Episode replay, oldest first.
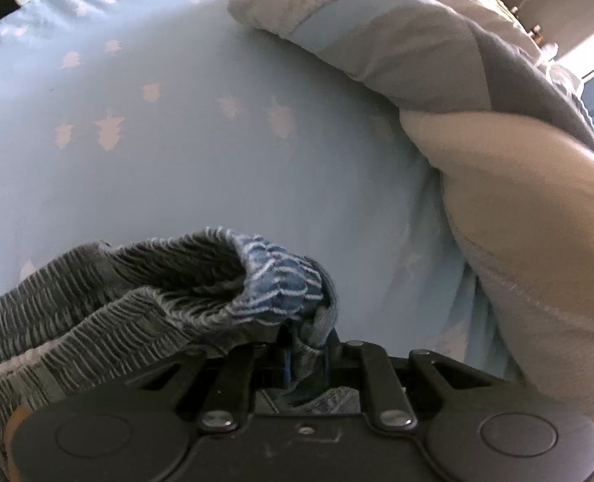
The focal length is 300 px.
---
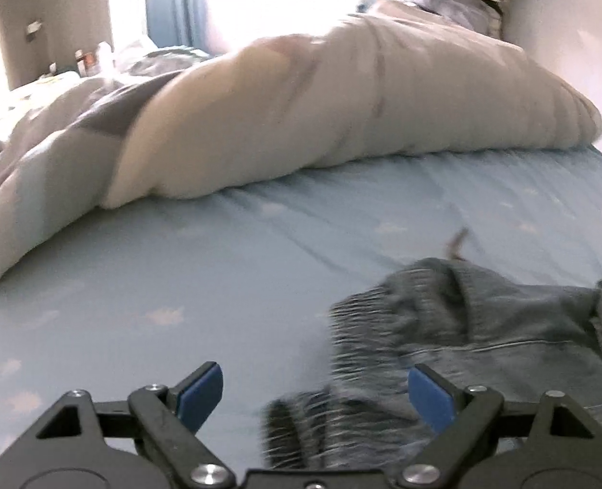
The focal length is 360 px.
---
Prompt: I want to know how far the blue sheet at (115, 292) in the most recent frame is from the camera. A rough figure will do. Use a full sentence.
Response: Measured from the camera, the blue sheet at (115, 292) in the most recent frame is 342 mm away.

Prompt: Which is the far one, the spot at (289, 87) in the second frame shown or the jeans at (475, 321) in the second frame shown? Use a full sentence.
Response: Looking at the spot at (289, 87) in the second frame shown and the jeans at (475, 321) in the second frame shown, the one further back is the spot at (289, 87) in the second frame shown.

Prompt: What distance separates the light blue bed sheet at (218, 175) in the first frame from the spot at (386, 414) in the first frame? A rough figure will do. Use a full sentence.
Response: distance from the light blue bed sheet at (218, 175) in the first frame to the spot at (386, 414) in the first frame is roughly 195 mm

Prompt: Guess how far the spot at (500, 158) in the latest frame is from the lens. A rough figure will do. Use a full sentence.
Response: The estimated depth of the spot at (500, 158) in the latest frame from the camera is 584 mm.

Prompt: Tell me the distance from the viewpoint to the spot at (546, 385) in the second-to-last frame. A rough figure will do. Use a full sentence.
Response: The spot at (546, 385) in the second-to-last frame is at a depth of 185 mm.

